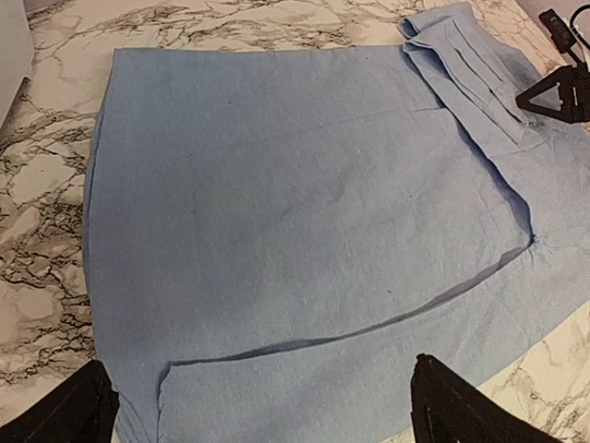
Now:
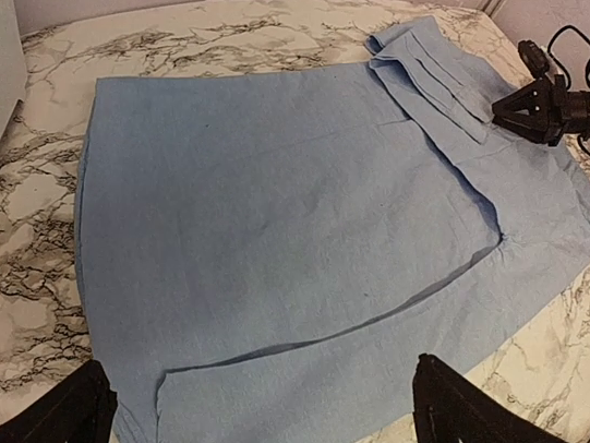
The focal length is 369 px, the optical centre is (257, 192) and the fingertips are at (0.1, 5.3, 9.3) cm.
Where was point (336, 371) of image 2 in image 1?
[352, 372]
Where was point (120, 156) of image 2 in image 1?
[135, 131]
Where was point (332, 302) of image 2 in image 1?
[352, 298]
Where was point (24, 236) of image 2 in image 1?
[30, 220]
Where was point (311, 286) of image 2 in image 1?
[331, 279]
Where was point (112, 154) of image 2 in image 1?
[128, 128]
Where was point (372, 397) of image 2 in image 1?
[388, 401]
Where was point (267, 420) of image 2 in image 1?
[276, 420]
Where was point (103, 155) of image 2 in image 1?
[117, 129]
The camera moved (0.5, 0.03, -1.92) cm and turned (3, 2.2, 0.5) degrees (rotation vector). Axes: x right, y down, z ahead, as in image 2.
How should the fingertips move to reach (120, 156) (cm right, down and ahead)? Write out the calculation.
Same point in image 1: (135, 131)
Lens distortion: small
With the camera's turn undone = (135, 131) rotated by (-3, -2.2, -0.5) degrees = (120, 151)
Shift in y = 151 - 156 = -5 px, too small to triangulate
Estimated depth ≈ 30.0 cm
Right of the camera ≈ -11.8 cm
Down from the camera ≈ -3.1 cm
Offset = (right, down, depth) - fingertips = (-11.8, -3.1, 30.0) - (0.1, 5.3, 9.3) = (-11.9, -8.4, 20.7) cm
If I closed now, would that point be between the fingertips? no
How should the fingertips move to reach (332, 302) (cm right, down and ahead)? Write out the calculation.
Same point in image 1: (352, 298)
Lens distortion: too large to triangulate
Estimated depth ≈ 27.8 cm
Right of the camera ≈ 5.9 cm
Down from the camera ≈ 8.7 cm
Offset = (right, down, depth) - fingertips = (5.9, 8.7, 27.8) - (0.1, 5.3, 9.3) = (5.8, 3.4, 18.5) cm
If I closed now, would that point be between the fingertips? no
